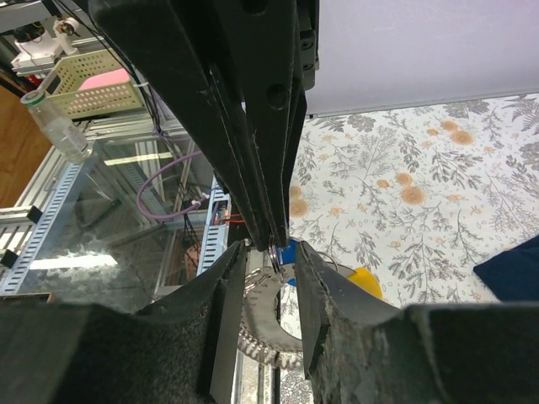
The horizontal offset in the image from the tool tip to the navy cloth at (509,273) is 0.318m right.
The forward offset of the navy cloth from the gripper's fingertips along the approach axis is 0.130m.
